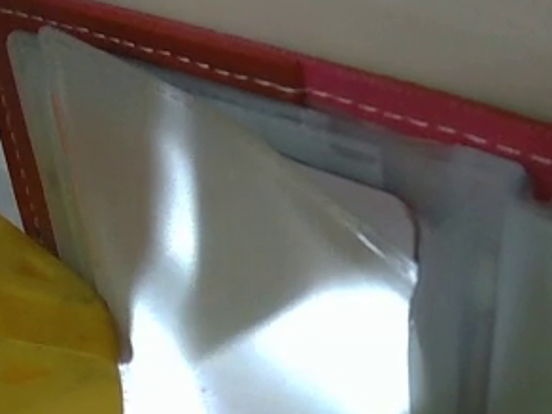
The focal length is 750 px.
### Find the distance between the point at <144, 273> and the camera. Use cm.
Roughly 10.4 cm from the viewpoint.

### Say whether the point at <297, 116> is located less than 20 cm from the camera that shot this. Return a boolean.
true

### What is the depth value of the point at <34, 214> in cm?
That's 12.0 cm.

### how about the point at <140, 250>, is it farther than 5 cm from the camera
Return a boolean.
true

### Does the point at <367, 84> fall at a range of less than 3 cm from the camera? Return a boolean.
false

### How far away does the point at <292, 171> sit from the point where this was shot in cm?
Around 7.6 cm.

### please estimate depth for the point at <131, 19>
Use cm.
That's 8.9 cm.

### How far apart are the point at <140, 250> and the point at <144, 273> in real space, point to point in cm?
0.4 cm or so.

